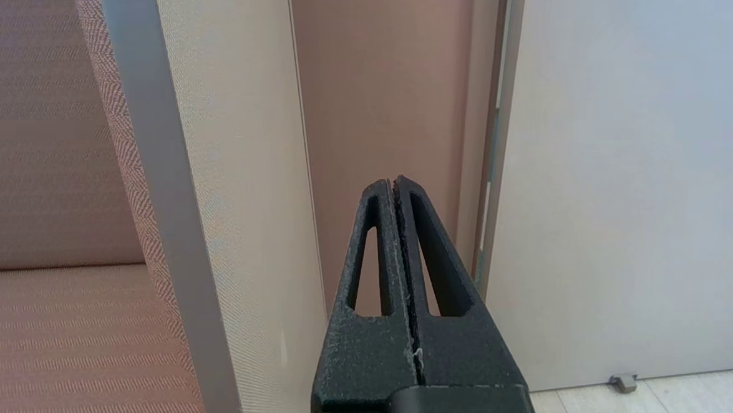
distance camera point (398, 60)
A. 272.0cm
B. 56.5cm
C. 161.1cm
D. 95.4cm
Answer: B.
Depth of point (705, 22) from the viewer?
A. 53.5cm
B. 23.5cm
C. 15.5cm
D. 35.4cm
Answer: A.
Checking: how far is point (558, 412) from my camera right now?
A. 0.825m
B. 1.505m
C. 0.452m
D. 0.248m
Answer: A.
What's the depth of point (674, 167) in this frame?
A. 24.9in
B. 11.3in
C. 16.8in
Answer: A.
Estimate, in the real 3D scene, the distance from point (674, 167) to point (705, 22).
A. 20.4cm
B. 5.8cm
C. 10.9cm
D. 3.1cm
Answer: A.
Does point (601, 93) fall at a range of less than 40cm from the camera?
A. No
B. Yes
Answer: A.
